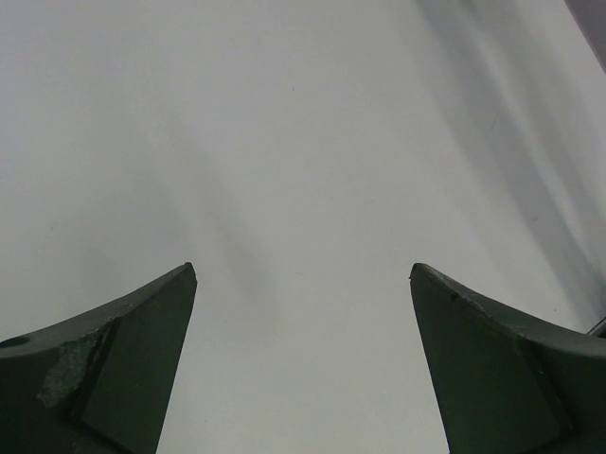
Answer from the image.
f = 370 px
Compare the depth of point 294,81 and point 539,81; which is closer to the camera?
1. point 294,81
2. point 539,81
=> 1
Can you estimate how far point 253,114 is from point 529,22?
1. 46.2 centimeters
2. 32.8 centimeters
3. 65.0 centimeters
4. 23.3 centimeters
=> 1
Please compute the straight-line distance between point 294,81 and point 88,262.
1. 18.9 centimeters
2. 28.9 centimeters
3. 12.4 centimeters
4. 44.0 centimeters
=> 2
Report the point-to-point distance between point 472,244 and point 153,272.
1. 36.7 centimeters
2. 62.1 centimeters
=> 1
Which is the more faraway one, point 153,272 or point 253,114?
1. point 253,114
2. point 153,272
=> 1
